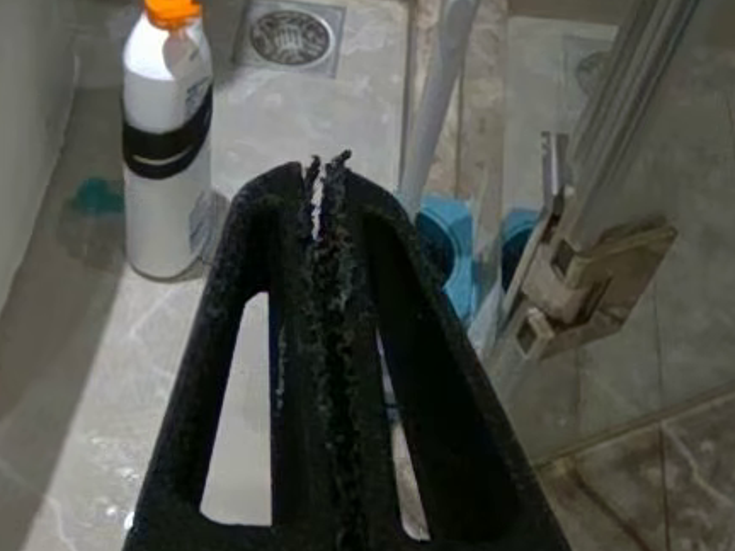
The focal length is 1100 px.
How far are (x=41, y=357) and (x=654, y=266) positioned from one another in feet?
1.532

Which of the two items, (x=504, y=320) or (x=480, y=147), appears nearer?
(x=504, y=320)

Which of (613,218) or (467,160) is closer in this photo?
(613,218)

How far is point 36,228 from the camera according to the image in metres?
0.885

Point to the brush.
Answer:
(458, 9)

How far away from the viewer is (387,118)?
1017mm

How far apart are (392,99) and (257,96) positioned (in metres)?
0.125

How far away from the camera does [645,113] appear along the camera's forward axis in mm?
456

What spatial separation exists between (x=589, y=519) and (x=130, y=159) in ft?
1.314

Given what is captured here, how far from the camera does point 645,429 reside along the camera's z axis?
82.1 cm

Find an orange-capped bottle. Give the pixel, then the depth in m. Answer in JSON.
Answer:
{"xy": [164, 136], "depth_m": 0.749}

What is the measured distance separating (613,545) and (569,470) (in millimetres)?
58

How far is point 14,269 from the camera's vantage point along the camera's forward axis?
835 mm

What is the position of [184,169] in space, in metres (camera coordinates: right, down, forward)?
(-0.135, -0.076, 0.782)

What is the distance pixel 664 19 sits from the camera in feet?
1.390

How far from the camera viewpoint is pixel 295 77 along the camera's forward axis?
1023 millimetres

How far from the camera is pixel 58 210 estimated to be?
0.899 metres

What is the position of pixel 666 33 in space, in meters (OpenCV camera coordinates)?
(0.107, -0.090, 0.426)

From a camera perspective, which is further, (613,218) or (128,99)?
(128,99)
